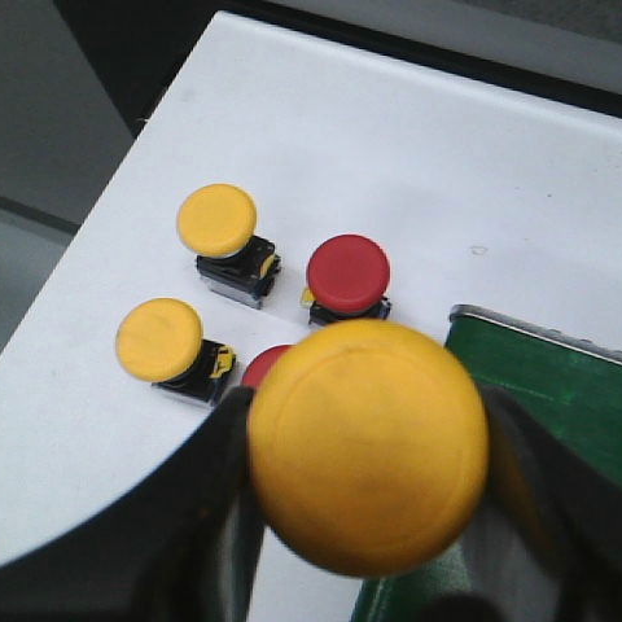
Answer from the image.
Estimate the yellow button seen at (368, 441)'s real width, not how big it looks in the image.
3.9 cm
The red button seen at (347, 275) vs the yellow button seen at (368, 441), which is nearer the lens?
The yellow button
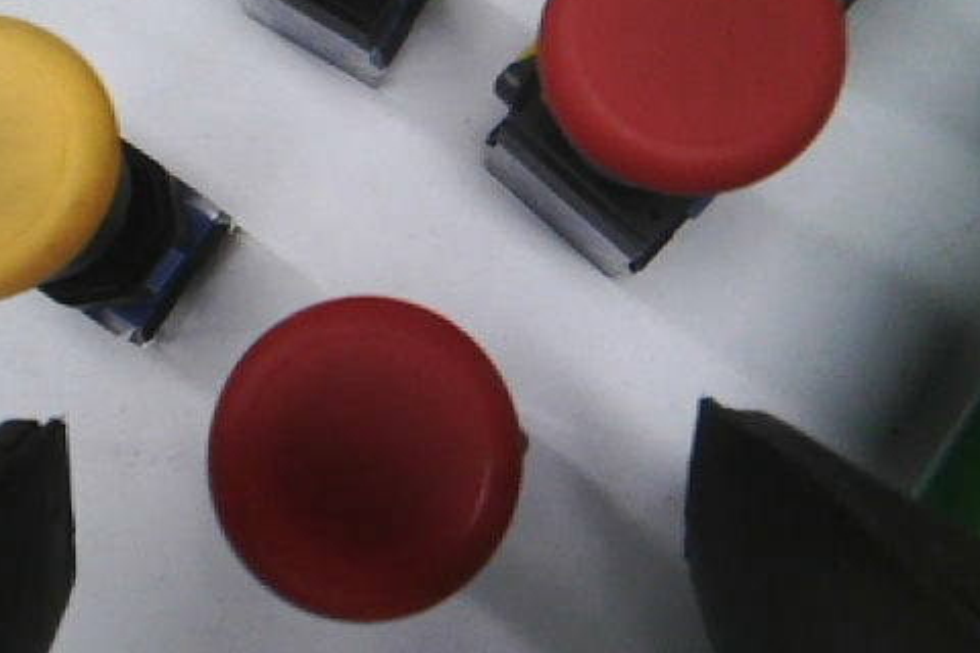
Estimate the red button's real width, not how big it looks in the image.
3.8 cm
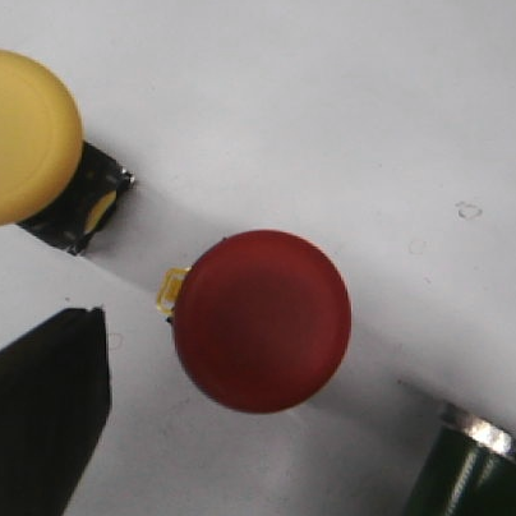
Estimate the round red push button's real width, not how big it looks in the image.
3.9 cm
